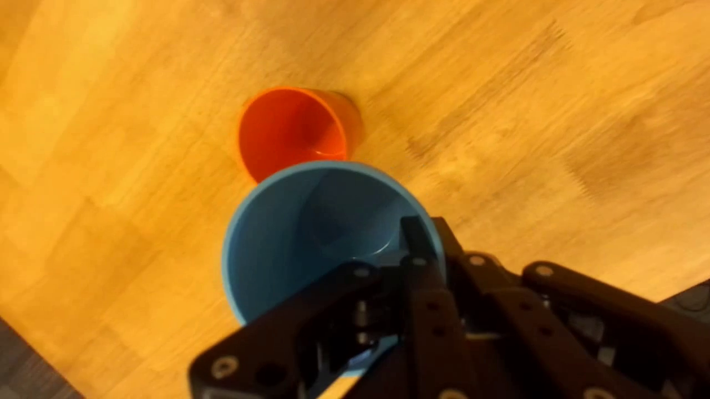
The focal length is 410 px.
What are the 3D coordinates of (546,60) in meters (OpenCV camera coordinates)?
(0.131, -0.098, 0.281)

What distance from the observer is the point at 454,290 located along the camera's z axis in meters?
0.136

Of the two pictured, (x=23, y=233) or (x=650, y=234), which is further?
(x=23, y=233)

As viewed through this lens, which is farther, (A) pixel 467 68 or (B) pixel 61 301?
(B) pixel 61 301

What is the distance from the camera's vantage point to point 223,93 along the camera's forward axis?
0.355 metres

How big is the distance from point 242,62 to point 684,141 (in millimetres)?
333

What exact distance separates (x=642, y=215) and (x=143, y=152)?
43.5 cm

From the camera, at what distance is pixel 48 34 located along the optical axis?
0.380 m

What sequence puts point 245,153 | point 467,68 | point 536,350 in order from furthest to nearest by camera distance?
point 467,68 → point 245,153 → point 536,350

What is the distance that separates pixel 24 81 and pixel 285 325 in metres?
0.466

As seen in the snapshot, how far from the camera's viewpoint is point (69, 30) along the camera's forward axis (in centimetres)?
37.3

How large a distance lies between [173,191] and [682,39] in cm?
42.7

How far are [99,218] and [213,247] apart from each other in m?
0.142

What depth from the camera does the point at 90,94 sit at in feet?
1.284

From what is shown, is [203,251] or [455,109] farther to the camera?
[203,251]

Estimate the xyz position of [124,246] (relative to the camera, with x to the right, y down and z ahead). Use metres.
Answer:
(-0.257, 0.050, 0.451)

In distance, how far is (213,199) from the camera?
397 mm

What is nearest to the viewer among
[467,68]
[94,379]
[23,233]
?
[467,68]

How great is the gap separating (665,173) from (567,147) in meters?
0.067

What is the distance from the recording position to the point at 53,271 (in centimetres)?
49.7

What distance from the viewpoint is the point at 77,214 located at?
0.453 meters

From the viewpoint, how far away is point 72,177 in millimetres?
435

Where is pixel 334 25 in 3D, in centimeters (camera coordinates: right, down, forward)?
(-1.7, -13.4, 31.1)
